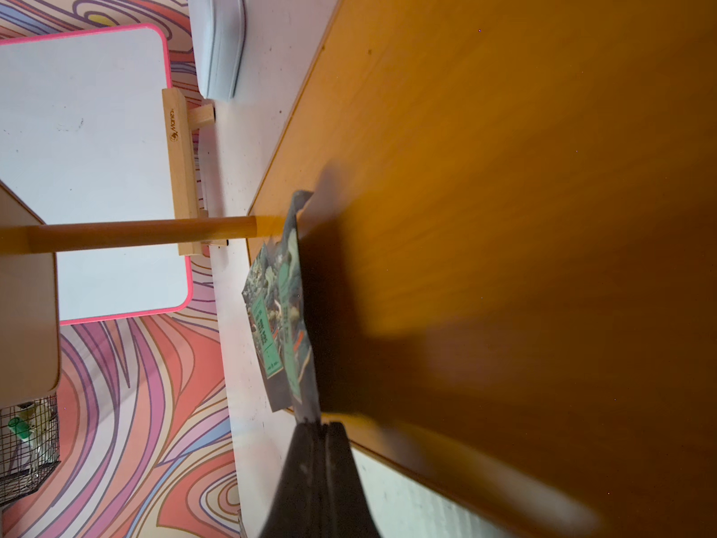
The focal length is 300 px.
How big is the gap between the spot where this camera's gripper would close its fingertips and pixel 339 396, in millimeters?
26

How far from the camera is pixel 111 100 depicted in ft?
1.16

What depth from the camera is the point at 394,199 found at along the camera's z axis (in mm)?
82

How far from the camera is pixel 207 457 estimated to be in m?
0.57

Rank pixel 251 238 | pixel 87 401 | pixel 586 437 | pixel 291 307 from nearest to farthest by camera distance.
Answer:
pixel 586 437, pixel 291 307, pixel 251 238, pixel 87 401

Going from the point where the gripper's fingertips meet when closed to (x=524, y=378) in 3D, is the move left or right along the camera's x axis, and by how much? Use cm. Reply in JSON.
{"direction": "right", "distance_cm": 3.9}

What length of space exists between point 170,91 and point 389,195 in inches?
15.47

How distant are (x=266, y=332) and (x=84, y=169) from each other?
14.52 inches

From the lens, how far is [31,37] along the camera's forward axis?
34.5cm

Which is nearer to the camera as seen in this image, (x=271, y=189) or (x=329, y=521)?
(x=329, y=521)

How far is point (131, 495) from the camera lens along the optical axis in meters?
0.51

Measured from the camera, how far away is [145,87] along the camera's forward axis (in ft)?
1.18

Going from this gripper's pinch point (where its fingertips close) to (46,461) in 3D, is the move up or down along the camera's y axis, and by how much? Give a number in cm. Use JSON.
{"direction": "down", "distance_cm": 21.5}

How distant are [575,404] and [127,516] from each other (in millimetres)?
746

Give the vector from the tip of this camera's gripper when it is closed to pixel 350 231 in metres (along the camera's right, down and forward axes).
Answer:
(0.007, -0.063, 0.007)

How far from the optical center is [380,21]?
0.08m

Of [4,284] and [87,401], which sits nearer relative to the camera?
[4,284]

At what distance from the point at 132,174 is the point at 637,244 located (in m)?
0.46

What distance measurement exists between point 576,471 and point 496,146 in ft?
0.17

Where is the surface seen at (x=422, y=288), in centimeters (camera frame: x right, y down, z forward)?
(1.5, 0.4, 7.7)

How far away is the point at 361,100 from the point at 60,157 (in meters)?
0.47

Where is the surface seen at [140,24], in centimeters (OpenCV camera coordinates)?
(-28.6, -29.9, 36.4)

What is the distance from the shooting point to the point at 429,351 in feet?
0.25

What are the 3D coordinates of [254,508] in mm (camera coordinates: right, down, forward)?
(-142, 301, 393)

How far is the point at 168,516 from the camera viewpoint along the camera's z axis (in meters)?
0.53

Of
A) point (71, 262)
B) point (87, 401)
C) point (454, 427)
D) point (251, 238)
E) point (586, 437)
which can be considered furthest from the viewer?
point (87, 401)
